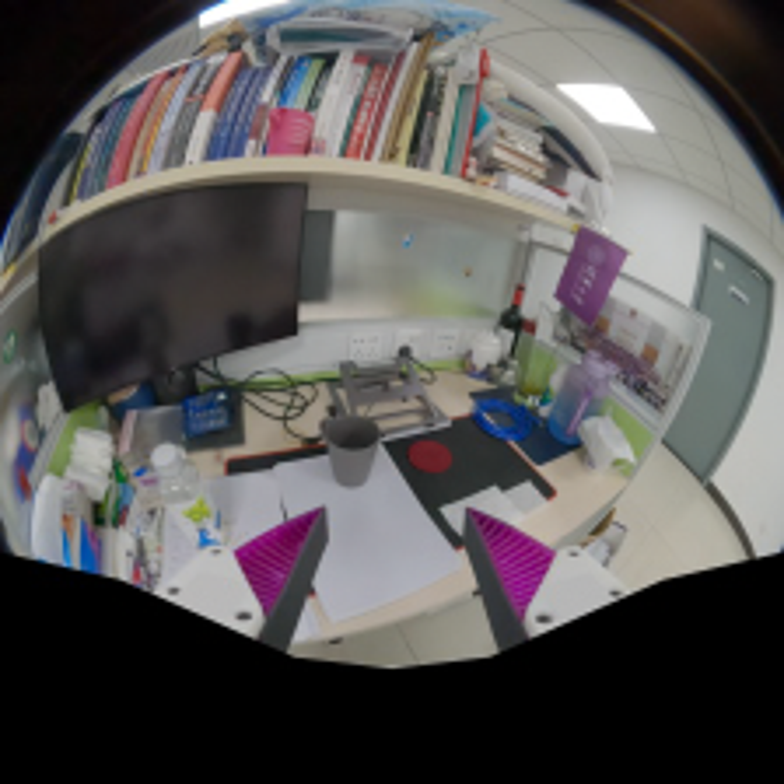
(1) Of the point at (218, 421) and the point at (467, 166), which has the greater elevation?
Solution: point at (467, 166)
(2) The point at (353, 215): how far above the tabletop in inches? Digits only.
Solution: 15.9
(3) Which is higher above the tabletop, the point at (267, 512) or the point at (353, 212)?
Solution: point at (353, 212)
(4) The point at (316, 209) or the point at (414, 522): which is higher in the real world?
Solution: point at (316, 209)
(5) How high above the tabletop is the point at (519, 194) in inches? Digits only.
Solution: 20.1
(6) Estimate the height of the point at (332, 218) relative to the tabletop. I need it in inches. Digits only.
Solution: 15.6
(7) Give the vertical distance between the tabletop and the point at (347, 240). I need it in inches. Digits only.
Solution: 13.7
